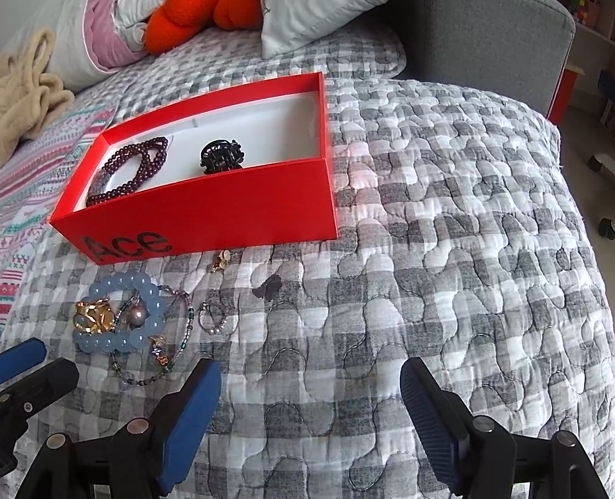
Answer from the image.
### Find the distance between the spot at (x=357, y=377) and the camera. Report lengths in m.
approx. 0.128 m

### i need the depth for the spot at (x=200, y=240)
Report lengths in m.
approx. 0.172 m

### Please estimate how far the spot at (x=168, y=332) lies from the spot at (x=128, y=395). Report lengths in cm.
approx. 4.4 cm

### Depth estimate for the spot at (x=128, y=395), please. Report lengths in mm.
approx. 136 mm

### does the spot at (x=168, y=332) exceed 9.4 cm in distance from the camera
yes

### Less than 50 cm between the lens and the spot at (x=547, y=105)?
yes

